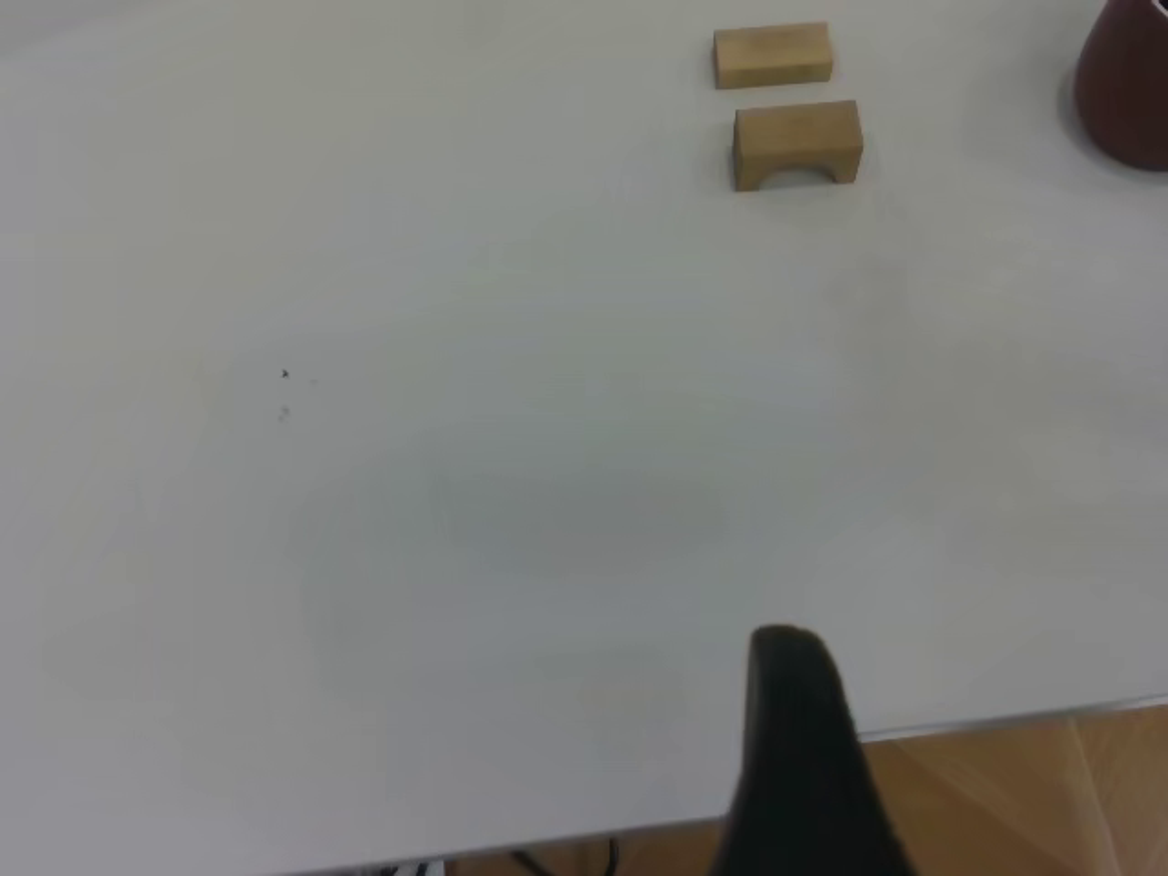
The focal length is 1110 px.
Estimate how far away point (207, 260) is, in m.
0.58
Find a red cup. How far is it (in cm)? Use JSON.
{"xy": [1121, 81], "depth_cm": 53.3}
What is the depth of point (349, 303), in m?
0.56
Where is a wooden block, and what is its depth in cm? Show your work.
Position in the image: (789, 53)
Edge pixels: (714, 60), (830, 51)
Apparent span = √((830 - 714)² + (60 - 51)²) = 116 px
Physical span ≈ 6.1 cm
Distance from the camera = focal length × physical span / apparent span = 1110 × 6.1 / 116 = 58.4 cm
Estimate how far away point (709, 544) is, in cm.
49.3
